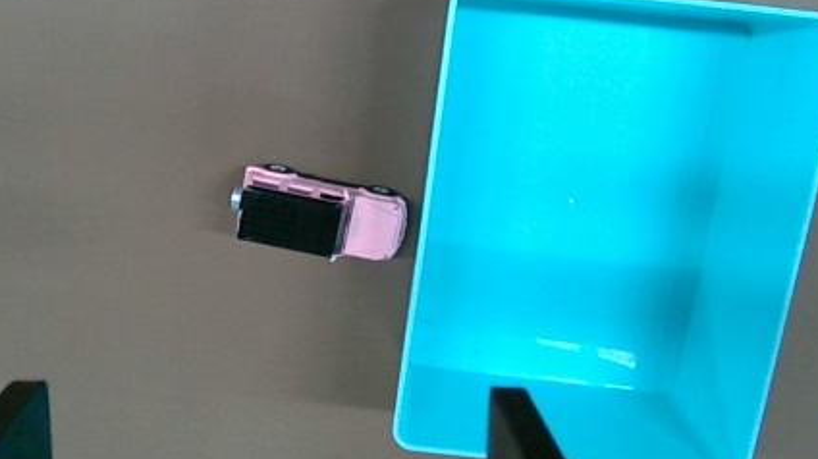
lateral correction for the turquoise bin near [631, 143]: right
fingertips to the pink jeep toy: 34.7 centimeters
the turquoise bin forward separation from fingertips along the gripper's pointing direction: 37.0 centimeters
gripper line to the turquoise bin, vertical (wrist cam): up by 0.6 centimeters
